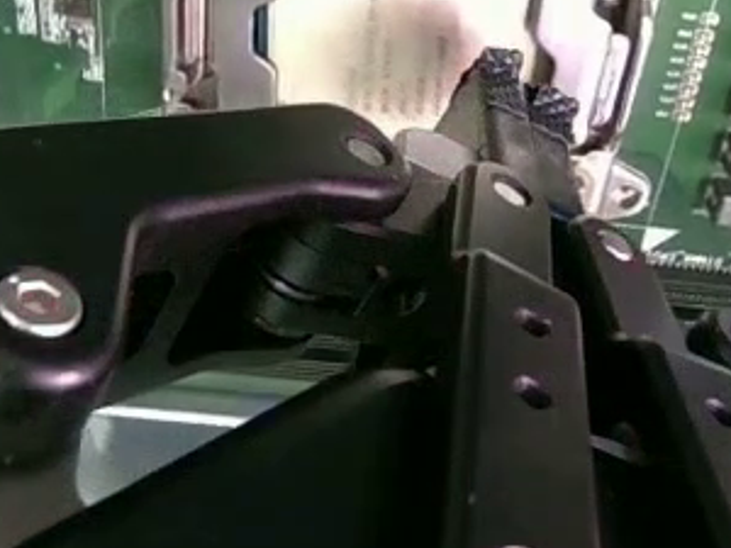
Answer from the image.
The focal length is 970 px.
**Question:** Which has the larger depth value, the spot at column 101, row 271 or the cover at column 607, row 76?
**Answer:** the cover at column 607, row 76

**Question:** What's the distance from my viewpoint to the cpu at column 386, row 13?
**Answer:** 15.8 cm

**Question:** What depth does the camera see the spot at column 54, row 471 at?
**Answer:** 7.6 cm

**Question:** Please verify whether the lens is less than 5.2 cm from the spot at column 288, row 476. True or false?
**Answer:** false

